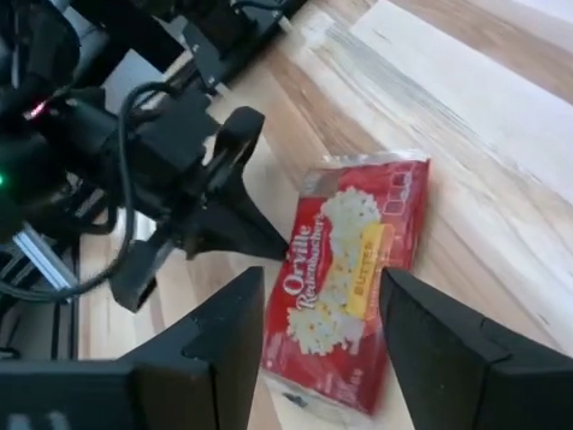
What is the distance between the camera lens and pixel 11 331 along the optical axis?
8.543ft

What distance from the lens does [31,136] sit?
247 millimetres

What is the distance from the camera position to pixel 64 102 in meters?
0.268

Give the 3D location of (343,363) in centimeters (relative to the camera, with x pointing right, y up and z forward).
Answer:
(3.3, -8.7, 22.8)

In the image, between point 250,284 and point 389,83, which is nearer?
point 250,284

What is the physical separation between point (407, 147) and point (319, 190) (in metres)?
0.071

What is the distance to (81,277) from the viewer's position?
0.516m

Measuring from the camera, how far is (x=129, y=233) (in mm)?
244

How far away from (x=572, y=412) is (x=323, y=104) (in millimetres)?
339

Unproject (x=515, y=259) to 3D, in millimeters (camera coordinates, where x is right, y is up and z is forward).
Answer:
(120, -23, 203)

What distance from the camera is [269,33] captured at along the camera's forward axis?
1.526ft

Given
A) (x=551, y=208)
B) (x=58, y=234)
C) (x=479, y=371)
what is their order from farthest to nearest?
1. (x=58, y=234)
2. (x=551, y=208)
3. (x=479, y=371)

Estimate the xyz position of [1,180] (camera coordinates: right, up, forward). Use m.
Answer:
(-0.166, 0.020, 0.224)

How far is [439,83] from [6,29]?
295 millimetres

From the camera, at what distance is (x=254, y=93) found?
44.3cm

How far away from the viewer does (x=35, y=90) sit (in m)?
0.249

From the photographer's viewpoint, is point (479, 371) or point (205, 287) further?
point (205, 287)

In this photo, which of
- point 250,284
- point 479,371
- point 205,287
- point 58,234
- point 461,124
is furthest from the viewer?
point 58,234

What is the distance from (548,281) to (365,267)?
0.096 m

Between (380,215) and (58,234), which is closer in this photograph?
(380,215)

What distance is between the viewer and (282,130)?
0.382 m

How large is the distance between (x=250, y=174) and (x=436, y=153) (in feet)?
0.593

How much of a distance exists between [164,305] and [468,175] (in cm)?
29.3
